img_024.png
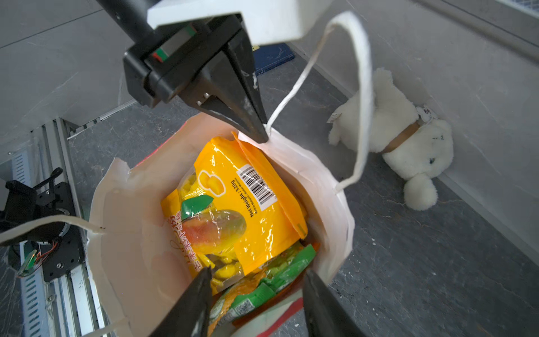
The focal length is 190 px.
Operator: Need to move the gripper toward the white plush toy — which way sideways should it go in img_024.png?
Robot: right
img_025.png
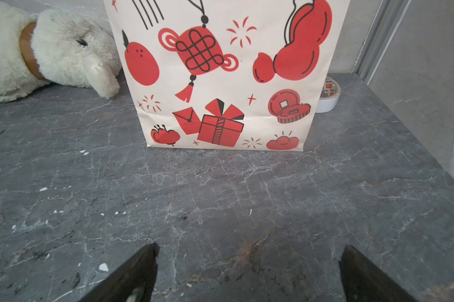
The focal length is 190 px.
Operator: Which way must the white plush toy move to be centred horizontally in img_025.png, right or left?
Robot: right
